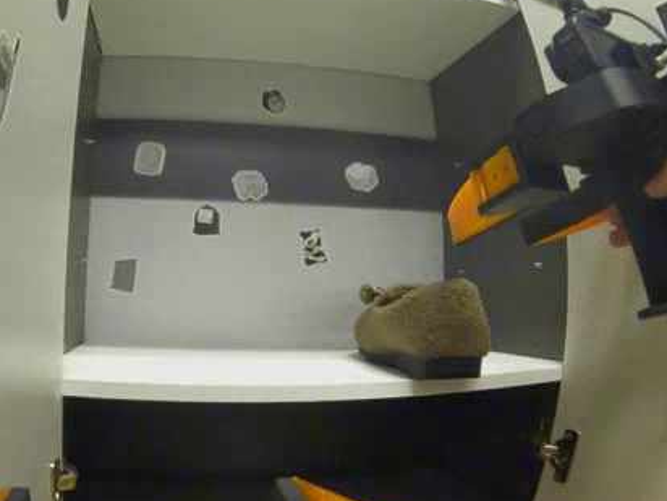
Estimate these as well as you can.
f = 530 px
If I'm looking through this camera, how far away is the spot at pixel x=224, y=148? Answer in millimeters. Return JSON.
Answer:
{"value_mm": 709}
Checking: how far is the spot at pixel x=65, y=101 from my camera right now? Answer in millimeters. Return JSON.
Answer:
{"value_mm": 337}
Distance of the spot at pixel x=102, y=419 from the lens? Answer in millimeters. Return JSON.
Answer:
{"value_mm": 624}
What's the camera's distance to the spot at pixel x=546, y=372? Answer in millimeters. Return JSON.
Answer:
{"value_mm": 483}
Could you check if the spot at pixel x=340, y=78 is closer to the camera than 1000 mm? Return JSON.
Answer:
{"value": true}
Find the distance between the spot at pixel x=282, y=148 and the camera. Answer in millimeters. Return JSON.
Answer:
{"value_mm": 733}
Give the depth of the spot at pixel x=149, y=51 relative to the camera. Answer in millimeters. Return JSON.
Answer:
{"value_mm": 675}
